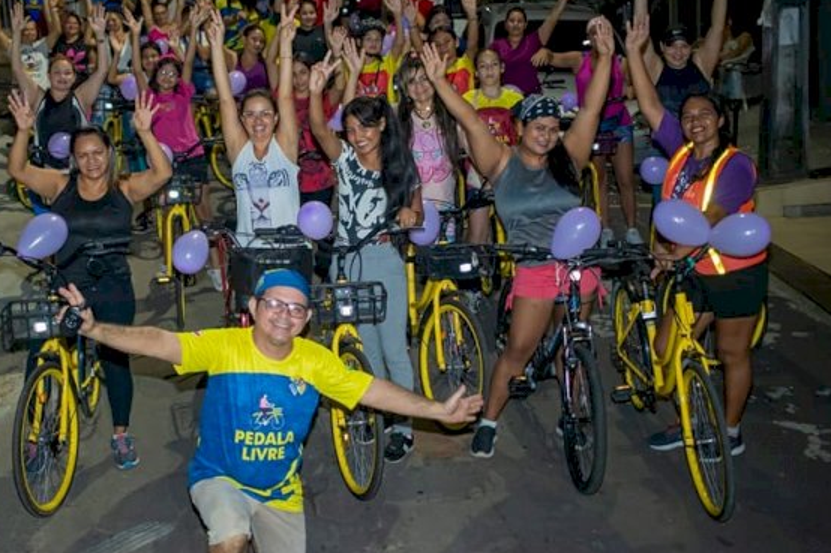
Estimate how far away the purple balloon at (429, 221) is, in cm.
637.7
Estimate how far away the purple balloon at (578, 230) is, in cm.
541.4
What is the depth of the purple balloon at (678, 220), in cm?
543.4
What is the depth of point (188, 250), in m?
5.86
